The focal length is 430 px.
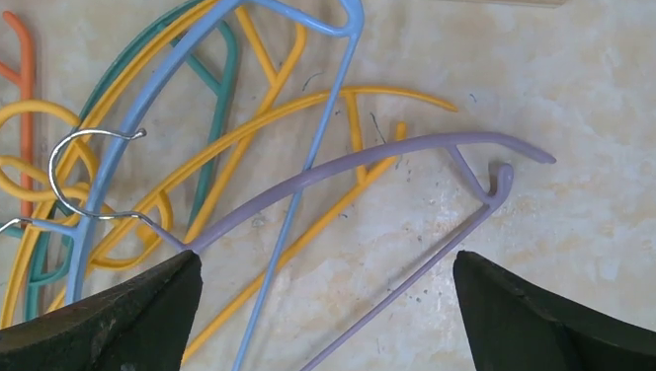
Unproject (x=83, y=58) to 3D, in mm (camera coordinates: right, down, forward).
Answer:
(-163, -85, 291)

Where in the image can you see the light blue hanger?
(314, 146)

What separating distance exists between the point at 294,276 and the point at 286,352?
5.5cm

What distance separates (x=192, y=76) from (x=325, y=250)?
147mm

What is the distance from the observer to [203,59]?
0.288 meters

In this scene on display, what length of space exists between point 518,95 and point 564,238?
0.103 meters

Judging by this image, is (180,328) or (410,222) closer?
(180,328)

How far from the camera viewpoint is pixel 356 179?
0.289 meters

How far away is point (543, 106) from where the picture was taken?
0.281m

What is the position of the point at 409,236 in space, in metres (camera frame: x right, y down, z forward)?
(0.056, 0.035, 0.289)

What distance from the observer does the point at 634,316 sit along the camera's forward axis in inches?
11.18

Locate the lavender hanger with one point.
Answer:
(379,152)

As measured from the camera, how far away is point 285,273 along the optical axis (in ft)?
0.966

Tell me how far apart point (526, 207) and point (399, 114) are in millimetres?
107

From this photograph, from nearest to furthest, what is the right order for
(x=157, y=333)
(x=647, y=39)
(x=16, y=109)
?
(x=157, y=333)
(x=16, y=109)
(x=647, y=39)

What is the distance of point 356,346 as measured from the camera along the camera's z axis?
0.295 m

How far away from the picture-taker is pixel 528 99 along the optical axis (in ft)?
0.923

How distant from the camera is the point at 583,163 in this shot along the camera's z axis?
28.2cm

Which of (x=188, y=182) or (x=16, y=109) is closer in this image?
(x=16, y=109)
